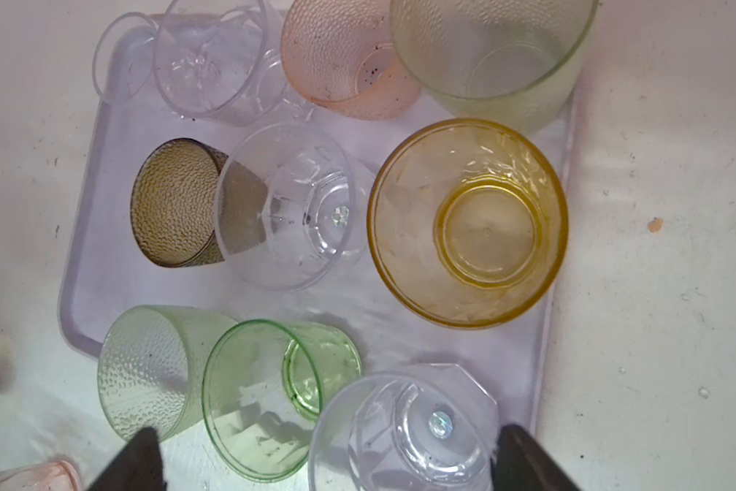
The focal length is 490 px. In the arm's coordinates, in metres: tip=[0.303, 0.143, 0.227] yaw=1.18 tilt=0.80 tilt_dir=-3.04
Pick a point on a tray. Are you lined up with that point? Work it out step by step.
Tray: pixel (112, 280)
Spot straight below the gripper: (479, 343)
Error right in the picture: about -0.296 m
Error up in the picture: about 0.038 m
Picture right, in the arm's axes = (cos(yaw), sin(yaw)) = (cos(1.18), sin(1.18)) = (0.381, 0.925)
Picture up, in the arm's axes = (-sin(yaw), cos(yaw)) = (-0.925, 0.381)
Move = error right * picture right + error up * picture up = -0.296 * (0.381, 0.925) + 0.038 * (-0.925, 0.381) = (-0.148, -0.259) m
New position = tip + move = (0.303, 0.143) + (-0.148, -0.259) = (0.155, -0.116) m
Distance to move = sqrt((-0.148)^2 + (-0.259)^2) = 0.298 m
Lined up (within 0.02 m)? 0.298 >= 0.02, so no
